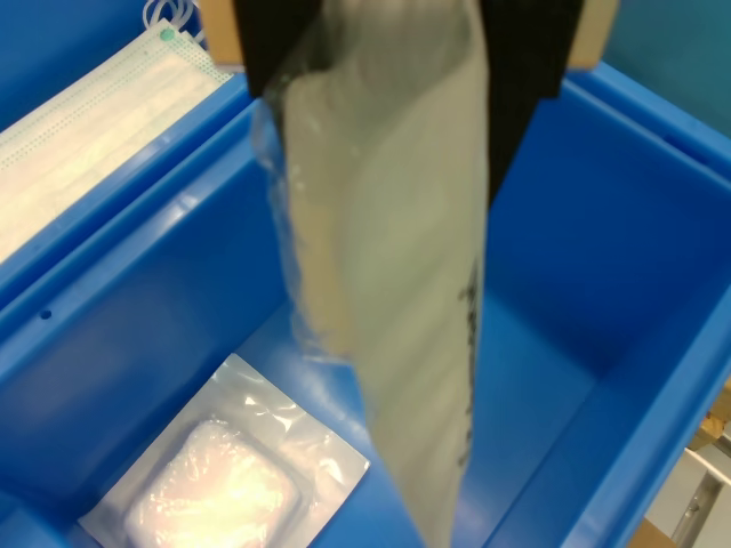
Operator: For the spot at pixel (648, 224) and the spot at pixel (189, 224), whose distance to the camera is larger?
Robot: the spot at pixel (648, 224)
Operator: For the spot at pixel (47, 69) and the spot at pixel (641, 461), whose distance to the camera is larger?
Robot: the spot at pixel (47, 69)
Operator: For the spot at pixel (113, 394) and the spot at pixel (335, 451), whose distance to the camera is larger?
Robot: the spot at pixel (335, 451)
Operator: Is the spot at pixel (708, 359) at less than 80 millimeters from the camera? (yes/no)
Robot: no
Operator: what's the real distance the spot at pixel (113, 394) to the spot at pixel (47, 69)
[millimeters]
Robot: roughly 207 millimeters
